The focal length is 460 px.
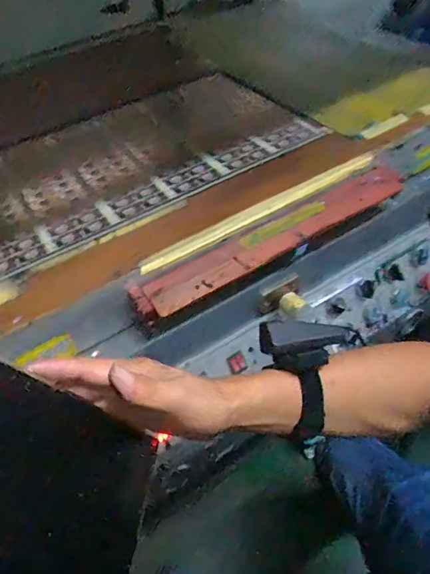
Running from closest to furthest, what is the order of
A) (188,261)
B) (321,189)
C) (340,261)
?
(188,261) < (321,189) < (340,261)

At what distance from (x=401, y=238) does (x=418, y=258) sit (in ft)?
0.182

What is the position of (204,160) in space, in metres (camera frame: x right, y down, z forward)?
(-0.016, -0.183, 0.664)

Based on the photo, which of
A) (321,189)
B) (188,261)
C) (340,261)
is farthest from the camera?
(340,261)

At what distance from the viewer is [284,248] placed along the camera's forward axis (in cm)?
56.6

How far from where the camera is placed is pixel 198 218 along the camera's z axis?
61.1cm

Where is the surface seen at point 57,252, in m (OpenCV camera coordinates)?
(-0.191, -0.042, 0.558)

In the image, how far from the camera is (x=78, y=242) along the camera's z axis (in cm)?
56.8

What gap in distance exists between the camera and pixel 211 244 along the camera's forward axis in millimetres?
561

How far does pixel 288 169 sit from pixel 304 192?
0.106m

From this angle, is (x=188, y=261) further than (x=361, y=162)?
No

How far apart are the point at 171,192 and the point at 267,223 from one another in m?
0.140

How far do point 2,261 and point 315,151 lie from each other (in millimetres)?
464

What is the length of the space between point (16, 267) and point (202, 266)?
0.730 feet

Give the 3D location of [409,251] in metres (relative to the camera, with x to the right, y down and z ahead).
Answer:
(0.319, -0.058, 0.750)

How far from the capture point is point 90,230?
0.579 metres

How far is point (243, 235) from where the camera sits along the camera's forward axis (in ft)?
1.893

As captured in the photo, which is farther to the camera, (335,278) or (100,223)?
(335,278)

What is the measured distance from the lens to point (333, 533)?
57.3cm

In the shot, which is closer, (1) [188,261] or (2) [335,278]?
(1) [188,261]

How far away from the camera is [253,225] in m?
0.587

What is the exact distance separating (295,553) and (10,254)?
512mm

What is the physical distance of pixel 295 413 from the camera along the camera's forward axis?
381mm
